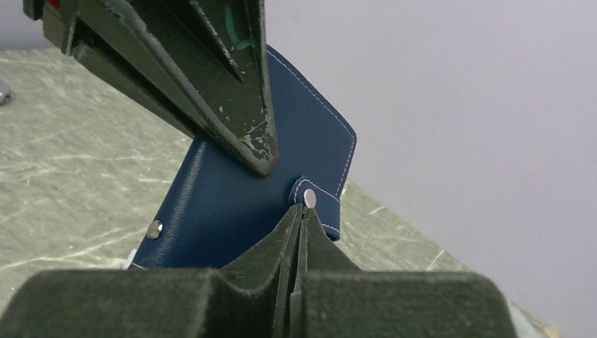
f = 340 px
| pixel column 180, row 93 depth | 4 inches. |
| pixel column 202, row 65 depth from viewpoint | 5 inches. |
| larger camera distance pixel column 216, row 85 or pixel column 401, row 98 | Pixel column 401, row 98. |
| pixel column 411, row 134 depth from viewpoint | 24 inches. |
| depth to pixel column 353, row 53 | 24 inches. |
| range to pixel column 439, row 43 | 21 inches. |
| measured distance pixel column 411, row 134 to pixel column 353, row 53 | 7 inches. |
